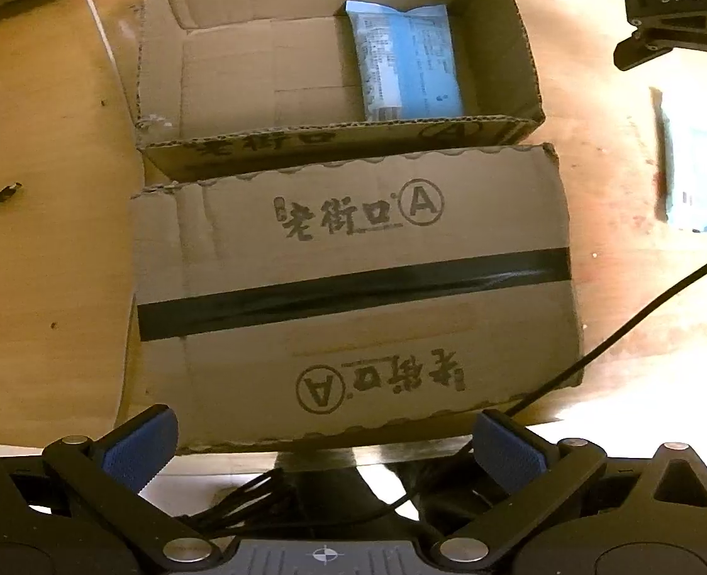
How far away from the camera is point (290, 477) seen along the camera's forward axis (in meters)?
0.290

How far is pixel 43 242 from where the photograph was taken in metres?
0.285

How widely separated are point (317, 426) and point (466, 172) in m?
0.144

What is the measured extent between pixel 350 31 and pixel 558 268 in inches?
8.80

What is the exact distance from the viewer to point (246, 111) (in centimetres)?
29.9

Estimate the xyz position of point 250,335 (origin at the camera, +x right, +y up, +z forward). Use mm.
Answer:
(-48, -22, 211)

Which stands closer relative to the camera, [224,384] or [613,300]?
[224,384]

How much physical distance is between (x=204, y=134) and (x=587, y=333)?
0.310m

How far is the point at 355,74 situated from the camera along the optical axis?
12.13 inches

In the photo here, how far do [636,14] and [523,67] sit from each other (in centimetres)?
9.5

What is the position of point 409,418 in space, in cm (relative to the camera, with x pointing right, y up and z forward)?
(2.7, -6.2, 21.7)

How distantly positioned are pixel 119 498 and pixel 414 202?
0.186m

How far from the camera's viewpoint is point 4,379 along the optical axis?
276 mm

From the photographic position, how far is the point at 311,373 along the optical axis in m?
0.213

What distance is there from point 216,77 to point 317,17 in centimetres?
8.9

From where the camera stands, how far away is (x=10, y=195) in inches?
11.06

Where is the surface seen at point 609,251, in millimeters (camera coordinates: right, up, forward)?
(199, 29, 325)

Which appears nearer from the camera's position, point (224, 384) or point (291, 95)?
point (224, 384)

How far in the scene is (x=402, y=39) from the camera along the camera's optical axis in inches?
11.29

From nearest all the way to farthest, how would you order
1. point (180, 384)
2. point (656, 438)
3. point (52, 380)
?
point (180, 384) < point (52, 380) < point (656, 438)

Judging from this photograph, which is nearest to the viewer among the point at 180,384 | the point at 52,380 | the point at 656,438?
the point at 180,384

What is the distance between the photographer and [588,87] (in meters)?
0.333

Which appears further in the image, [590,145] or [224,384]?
[590,145]
